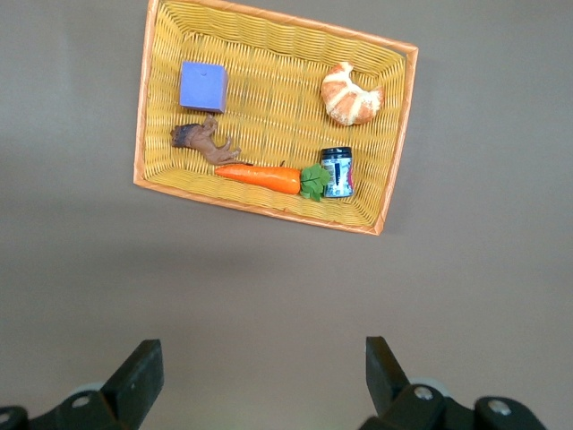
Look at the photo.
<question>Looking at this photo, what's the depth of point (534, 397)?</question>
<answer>66.2 centimetres</answer>
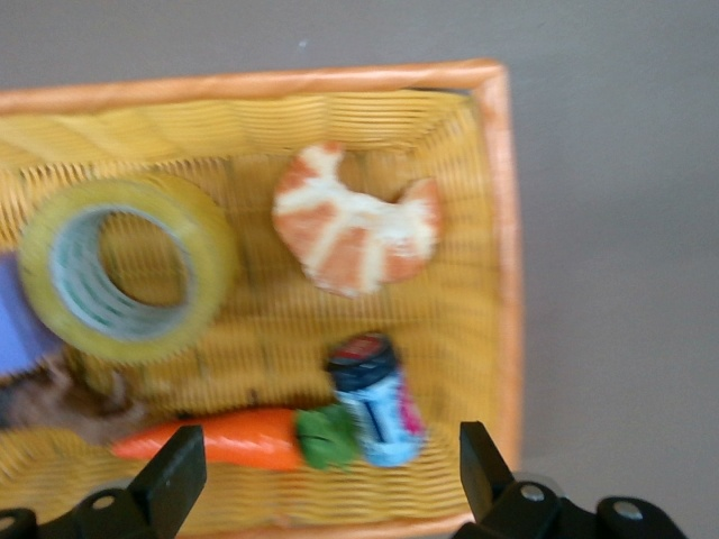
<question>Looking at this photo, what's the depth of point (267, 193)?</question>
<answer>28.2 centimetres</answer>
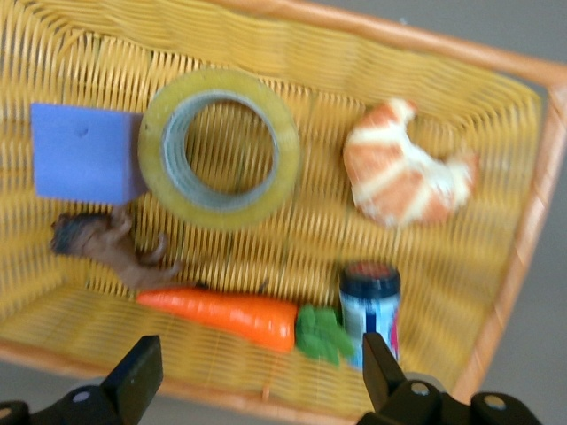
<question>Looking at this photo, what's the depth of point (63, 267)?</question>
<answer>30.4 centimetres</answer>
